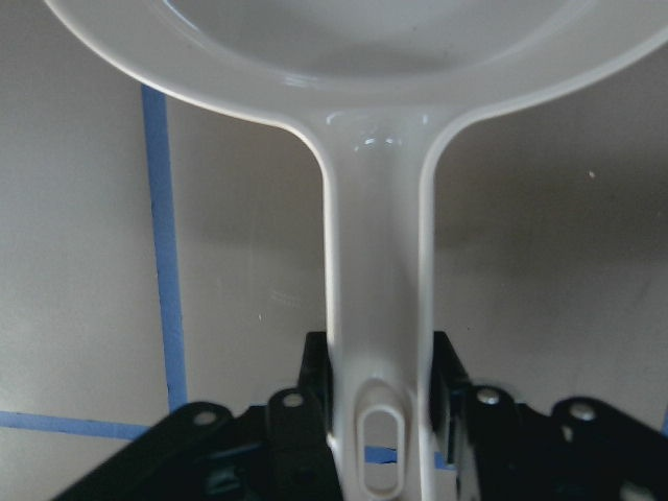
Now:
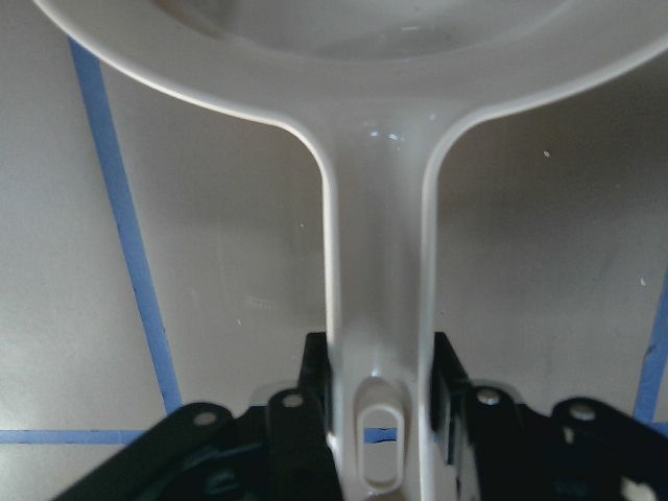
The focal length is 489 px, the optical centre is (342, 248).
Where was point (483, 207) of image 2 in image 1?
[523, 222]
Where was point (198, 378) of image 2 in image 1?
[208, 373]
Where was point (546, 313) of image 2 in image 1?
[575, 339]
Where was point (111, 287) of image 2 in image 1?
[134, 267]
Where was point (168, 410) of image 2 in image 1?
[171, 406]
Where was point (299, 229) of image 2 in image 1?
hidden
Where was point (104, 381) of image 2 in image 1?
[110, 367]
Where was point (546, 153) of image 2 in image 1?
[591, 174]
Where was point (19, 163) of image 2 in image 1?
[62, 129]
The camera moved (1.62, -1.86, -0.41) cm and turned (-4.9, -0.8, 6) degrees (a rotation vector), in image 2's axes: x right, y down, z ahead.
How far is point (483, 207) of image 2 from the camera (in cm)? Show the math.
Match in image 1: (523, 222)
Lens distortion: small
Without the rotation = (523, 222) rotated by (4.9, 0.8, -6) degrees = (527, 160)
Parallax in y = 160 - 207 = -47 px
Pixels from centre = 160 - 248 = -88 px
Depth = (focal length × move down - pixels from centre × move ahead) / parallax = (489 × (-1.86) - (-88) × (-0.41)) / (-47) = (-909.54 - 36.08) / (-47) = -945.62 / (-47) = 20.1 cm
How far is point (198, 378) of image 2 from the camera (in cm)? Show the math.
Match in image 1: (208, 373)
Lens distortion: small
Without the rotation = (208, 373) rotated by (4.9, 0.8, -6) degrees = (229, 342)
Parallax in y = 342 - 378 = -36 px
Pixels from centre = 342 - 248 = 94 px
Depth = (focal length × move down - pixels from centre × move ahead) / parallax = (489 × (-1.86) - 94 × (-0.41)) / (-36) = (-909.54 - (-38.54)) / (-36) = -871 / (-36) = 24.2 cm
